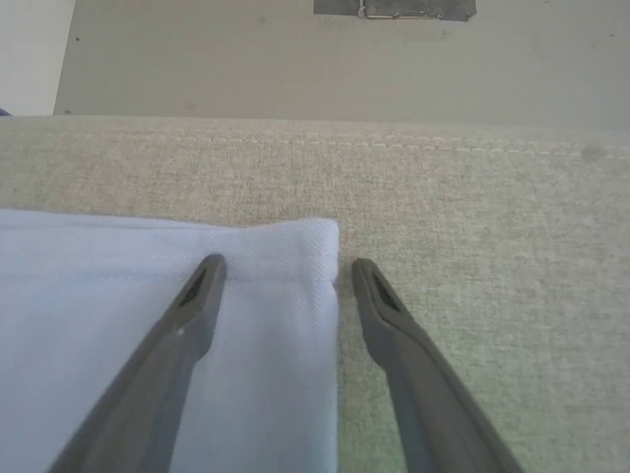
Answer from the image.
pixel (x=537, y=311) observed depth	12.2 centimeters.
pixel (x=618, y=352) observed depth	12.0 centimeters.
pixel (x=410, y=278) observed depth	12.2 centimeters.
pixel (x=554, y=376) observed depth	11.7 centimeters.
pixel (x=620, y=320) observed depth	12.3 centimeters.
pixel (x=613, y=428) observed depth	11.2 centimeters.
